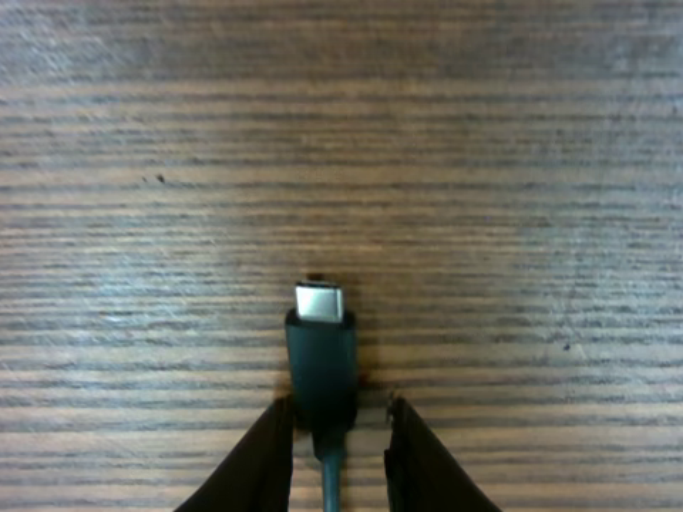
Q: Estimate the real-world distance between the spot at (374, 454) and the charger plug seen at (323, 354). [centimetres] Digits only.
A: 3.3
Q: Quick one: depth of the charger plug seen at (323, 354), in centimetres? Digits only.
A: 8.3
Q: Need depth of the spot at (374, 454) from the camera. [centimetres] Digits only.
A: 10.1
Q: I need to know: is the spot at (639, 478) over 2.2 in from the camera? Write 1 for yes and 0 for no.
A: 1
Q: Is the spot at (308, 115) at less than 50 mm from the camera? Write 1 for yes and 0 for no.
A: 0
